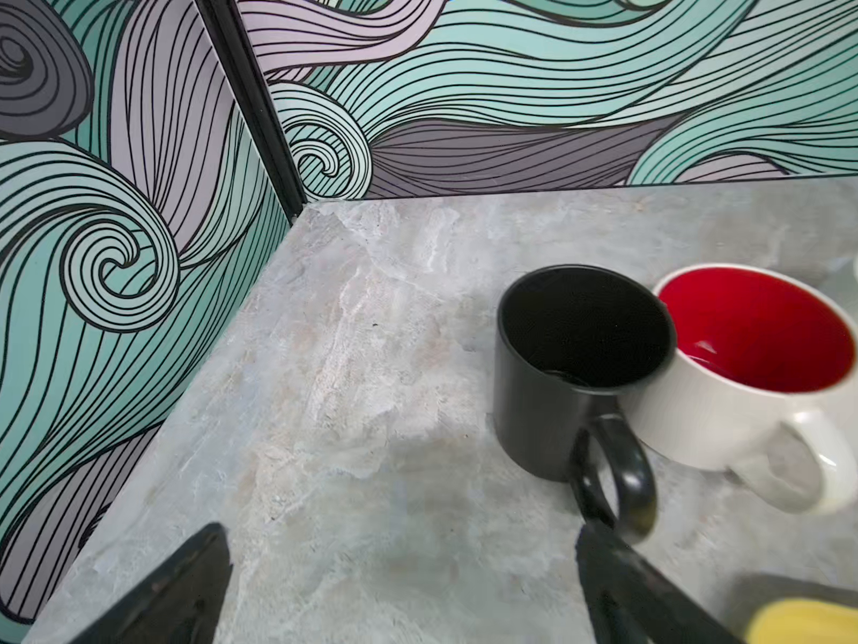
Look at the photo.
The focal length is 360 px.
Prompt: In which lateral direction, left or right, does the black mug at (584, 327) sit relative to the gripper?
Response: right

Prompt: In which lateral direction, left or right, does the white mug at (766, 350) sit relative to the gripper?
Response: right

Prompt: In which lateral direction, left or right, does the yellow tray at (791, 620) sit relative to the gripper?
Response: right

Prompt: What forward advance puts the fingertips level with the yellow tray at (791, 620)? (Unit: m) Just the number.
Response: 0.028

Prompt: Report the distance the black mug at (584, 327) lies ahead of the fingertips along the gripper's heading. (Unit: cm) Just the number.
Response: 13.8

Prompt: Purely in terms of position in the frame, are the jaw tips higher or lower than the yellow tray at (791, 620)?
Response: higher

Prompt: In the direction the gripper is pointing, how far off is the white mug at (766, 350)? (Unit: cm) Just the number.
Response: 11.7

